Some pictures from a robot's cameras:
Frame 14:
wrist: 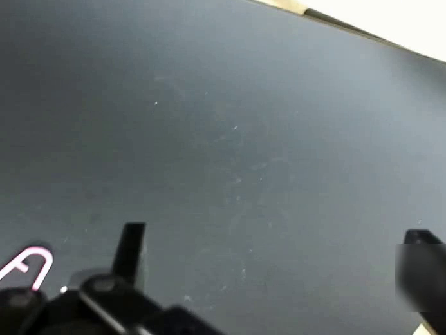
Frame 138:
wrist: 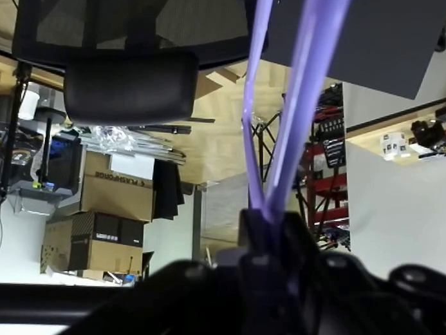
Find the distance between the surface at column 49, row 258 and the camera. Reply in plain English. The distance from the camera to the surface at column 49, row 258 is 3.917 metres.
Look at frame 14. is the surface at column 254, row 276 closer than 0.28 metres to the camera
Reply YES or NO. NO
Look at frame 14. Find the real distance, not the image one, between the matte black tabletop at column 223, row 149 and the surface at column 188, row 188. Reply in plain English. A straight line from the matte black tabletop at column 223, row 149 to the surface at column 188, row 188 would be 0.065 metres long.
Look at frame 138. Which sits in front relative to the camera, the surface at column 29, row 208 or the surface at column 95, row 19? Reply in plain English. Out of the surface at column 29, row 208 and the surface at column 95, row 19, closest to the camera is the surface at column 95, row 19.
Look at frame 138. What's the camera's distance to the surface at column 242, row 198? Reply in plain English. Looking through the camera, the surface at column 242, row 198 is about 4.835 metres away.
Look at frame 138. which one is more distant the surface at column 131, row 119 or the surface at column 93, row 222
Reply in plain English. Between the surface at column 131, row 119 and the surface at column 93, row 222, the greater distance from the camera belongs to the surface at column 93, row 222.
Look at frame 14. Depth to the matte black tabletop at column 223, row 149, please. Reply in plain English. Measured from the camera, the matte black tabletop at column 223, row 149 is 0.569 metres away.
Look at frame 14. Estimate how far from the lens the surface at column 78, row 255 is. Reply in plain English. In camera coordinates, the surface at column 78, row 255 has a depth of 0.584 metres.
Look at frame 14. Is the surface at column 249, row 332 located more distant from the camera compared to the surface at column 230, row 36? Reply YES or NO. YES
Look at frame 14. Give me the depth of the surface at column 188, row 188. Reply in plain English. As far as I can tell, the surface at column 188, row 188 is 0.581 metres from the camera.
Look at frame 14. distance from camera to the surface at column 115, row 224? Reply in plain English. Relative to the camera, the surface at column 115, row 224 sits at a depth of 0.578 metres.
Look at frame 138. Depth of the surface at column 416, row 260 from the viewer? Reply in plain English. Seen from the camera, the surface at column 416, row 260 lies at a depth of 2.217 metres.
